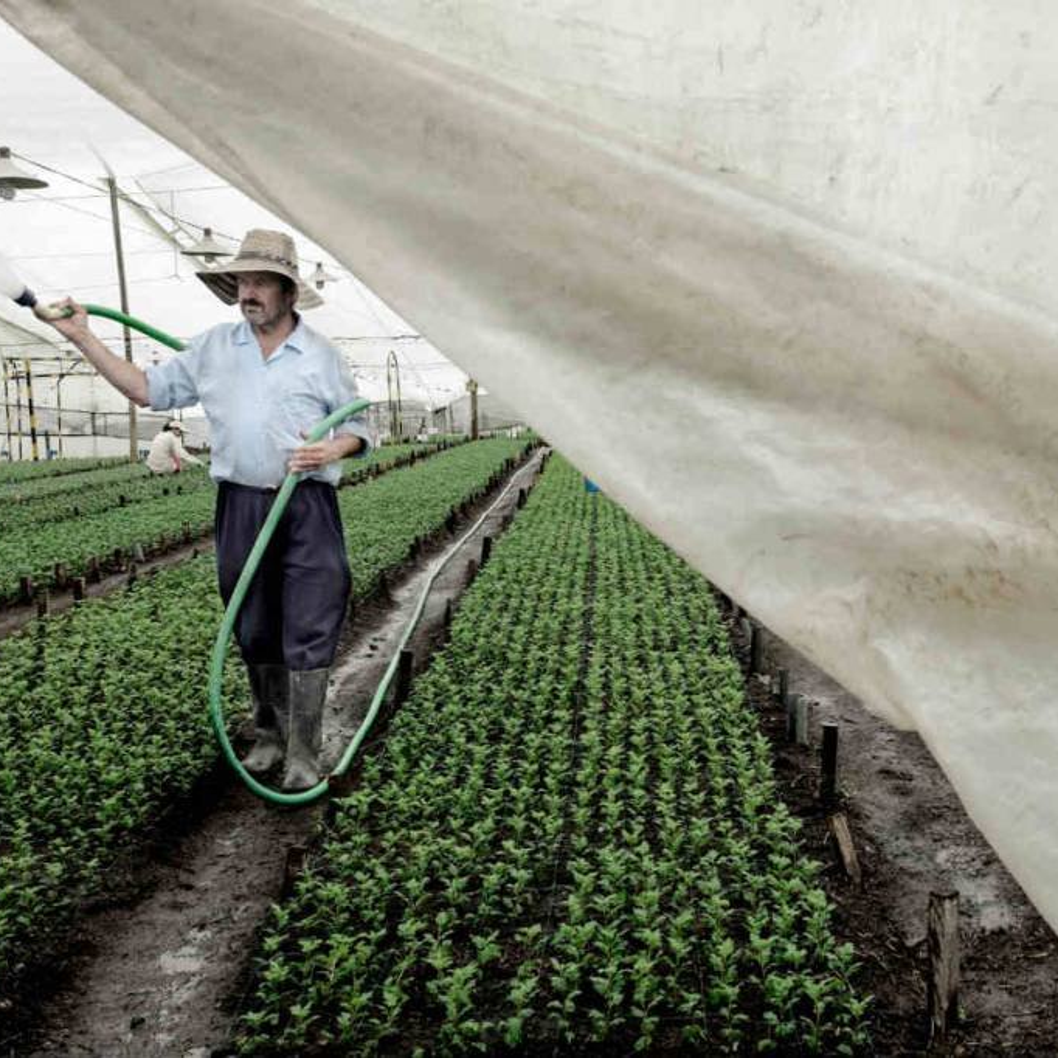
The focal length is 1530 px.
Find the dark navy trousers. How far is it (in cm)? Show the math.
Position in the image: (286, 574)
Edges: (270, 489), (301, 670)
Size in pixels = sqrt((301 - 270)^2 + (670 - 489)^2) = 184 px
True size: about 57.4 cm
Distance from the camera = focal length * true size / size in pixels = 1530 * 57.4 / 184 = 477.3 cm
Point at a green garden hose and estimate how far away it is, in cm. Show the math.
Position in the image: (245, 582)
Edges: (174, 338), (323, 796)
Size in pixels = sqrt((323 - 174)^2 + (796 - 338)^2) = 482 px
True size: about 146.6 cm
Distance from the camera = focal length * true size / size in pixels = 1530 * 146.6 / 482 = 465.3 cm
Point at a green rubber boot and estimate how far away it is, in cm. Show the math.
Position in the image: (304, 726)
Edges: (298, 788), (309, 669)
Size in pixels = sqrt((309 - 298)^2 + (788 - 669)^2) = 120 px
True size: about 38.4 cm
Distance from the camera = focal length * true size / size in pixels = 1530 * 38.4 / 120 = 489.6 cm
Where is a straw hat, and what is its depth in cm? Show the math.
Position in the image: (261, 261)
Edges: (196, 273), (297, 266)
Size in pixels = sqrt((297 - 196)^2 + (273 - 266)^2) = 101 px
True size: about 30.4 cm
Distance from the camera = focal length * true size / size in pixels = 1530 * 30.4 / 101 = 460.5 cm
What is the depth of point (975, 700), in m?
2.119
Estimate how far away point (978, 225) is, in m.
2.185
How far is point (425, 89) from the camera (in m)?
2.052
